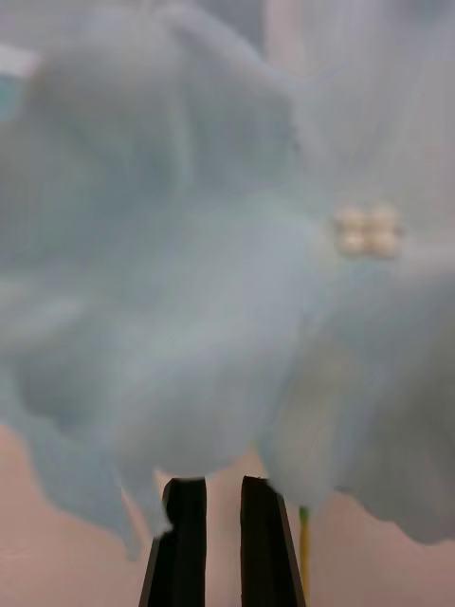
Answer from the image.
Q1. What's the camera depth reading for the surface at (377, 573)? (in cm)
A1. 12.9

Q2. Say the depth of the surface at (106, 568). (in cm)
A2. 13.1

Q3. What depth does the camera see the surface at (318, 554) at? (in cm)
A3. 13.0

Q4. Compute the depth of the surface at (136, 569) in camera coordinates. (in cm)
A4. 13.2

Q5. Camera distance of the surface at (439, 553)? (in cm)
A5. 13.0

Q6. Q: distance between the surface at (332, 504) and the surface at (136, 569)? (in cm)
A6. 7.4

Q7. Looking at this photo, what's the depth of the surface at (332, 504)? (in cm)
A7. 13.2

Q8. Can you tell how far the surface at (115, 556) is from the camera? (in cm)
A8. 13.2

